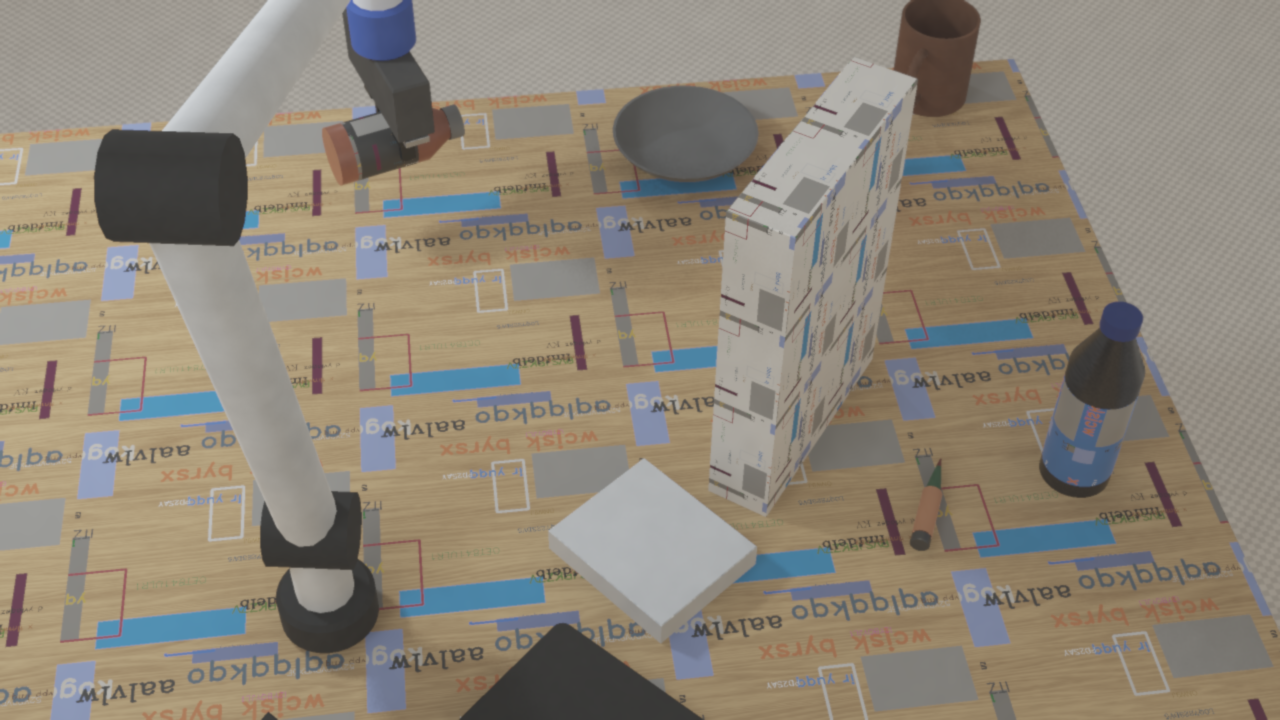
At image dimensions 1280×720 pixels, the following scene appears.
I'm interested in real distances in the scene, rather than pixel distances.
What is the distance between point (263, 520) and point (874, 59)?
1.977 m

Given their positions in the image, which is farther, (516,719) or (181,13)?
(181,13)

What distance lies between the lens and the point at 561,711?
1220 millimetres

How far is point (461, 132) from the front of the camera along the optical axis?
4.960 feet

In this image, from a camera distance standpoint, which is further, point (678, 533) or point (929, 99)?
point (929, 99)

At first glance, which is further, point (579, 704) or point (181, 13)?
point (181, 13)

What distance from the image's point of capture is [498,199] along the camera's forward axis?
1.617m

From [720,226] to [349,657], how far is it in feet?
1.853

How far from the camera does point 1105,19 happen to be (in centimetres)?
301.8

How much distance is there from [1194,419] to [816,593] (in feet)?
4.088

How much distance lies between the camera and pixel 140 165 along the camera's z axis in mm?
823

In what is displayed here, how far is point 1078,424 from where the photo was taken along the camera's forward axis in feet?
4.320

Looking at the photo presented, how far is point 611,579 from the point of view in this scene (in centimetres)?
128.6

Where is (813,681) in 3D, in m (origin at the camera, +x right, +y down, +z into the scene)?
(0.129, 0.240, 1.254)

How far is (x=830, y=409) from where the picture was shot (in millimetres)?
1411

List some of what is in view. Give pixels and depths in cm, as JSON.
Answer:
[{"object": "mug", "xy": [938, 56], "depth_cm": 165.4}, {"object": "bowl", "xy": [685, 133], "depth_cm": 168.1}]

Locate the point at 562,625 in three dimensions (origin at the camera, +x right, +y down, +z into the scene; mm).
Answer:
(-59, 201, 1271)

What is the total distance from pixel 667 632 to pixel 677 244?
0.438 meters
